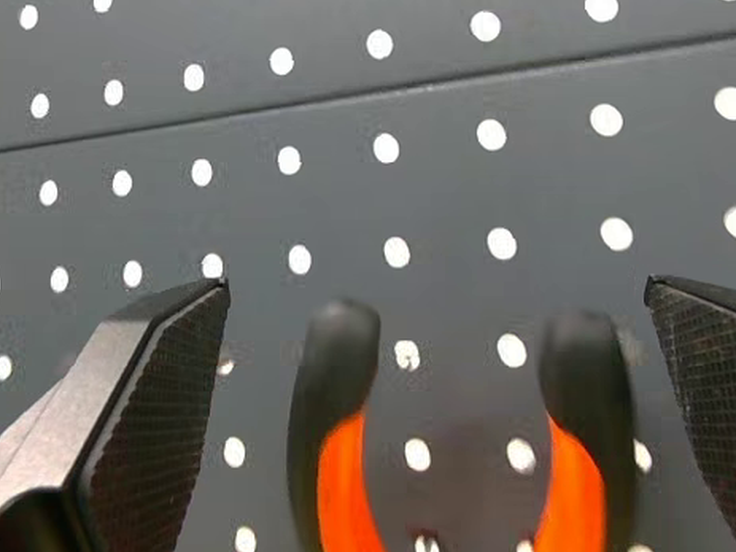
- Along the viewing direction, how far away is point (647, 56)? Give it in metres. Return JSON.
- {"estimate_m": 0.135}
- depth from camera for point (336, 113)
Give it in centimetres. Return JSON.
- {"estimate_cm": 15.5}
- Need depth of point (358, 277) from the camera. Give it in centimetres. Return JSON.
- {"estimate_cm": 15.2}
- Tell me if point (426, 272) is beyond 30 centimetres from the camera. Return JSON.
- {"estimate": false}
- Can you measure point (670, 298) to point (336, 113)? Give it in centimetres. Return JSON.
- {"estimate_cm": 9.2}
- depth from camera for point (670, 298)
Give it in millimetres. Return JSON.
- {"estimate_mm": 96}
